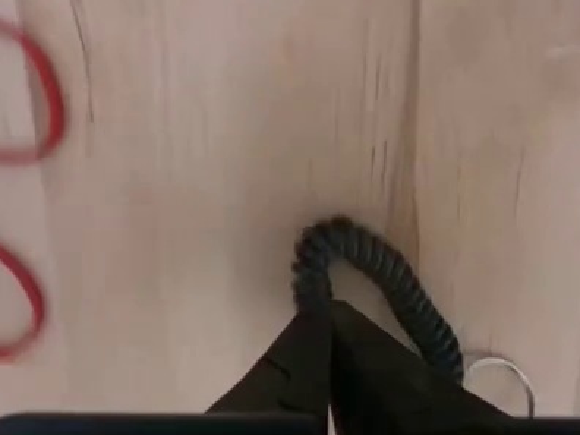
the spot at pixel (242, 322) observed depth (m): 0.124
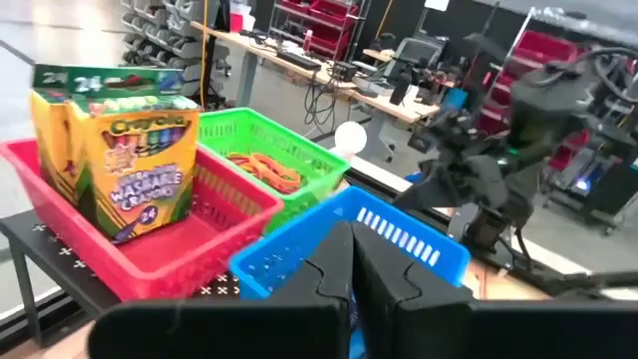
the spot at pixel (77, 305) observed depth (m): 0.313
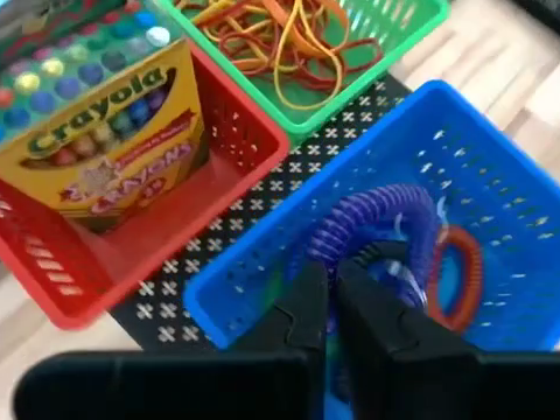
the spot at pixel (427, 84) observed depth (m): 0.173
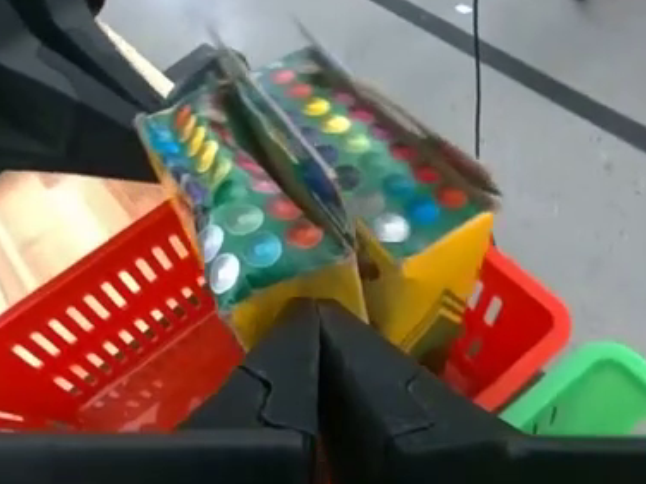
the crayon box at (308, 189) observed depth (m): 0.116
